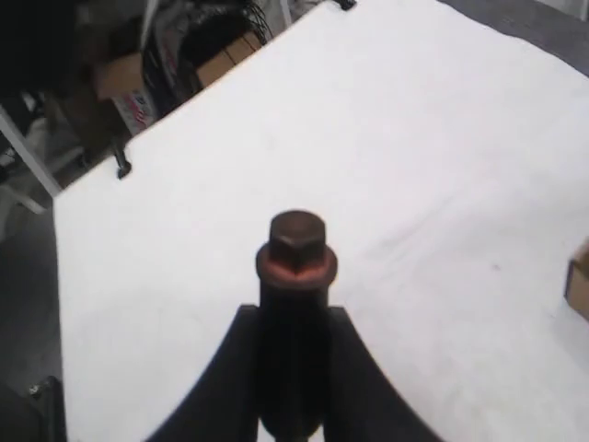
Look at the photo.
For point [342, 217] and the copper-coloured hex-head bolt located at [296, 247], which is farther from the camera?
Point [342, 217].

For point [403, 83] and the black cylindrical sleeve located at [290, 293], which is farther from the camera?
Point [403, 83].

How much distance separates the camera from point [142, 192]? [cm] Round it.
50 cm.

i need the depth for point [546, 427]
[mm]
260 mm.

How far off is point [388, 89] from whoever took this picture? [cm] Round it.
47 cm.

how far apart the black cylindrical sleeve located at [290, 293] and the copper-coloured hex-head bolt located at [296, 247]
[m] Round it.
0.01 m.

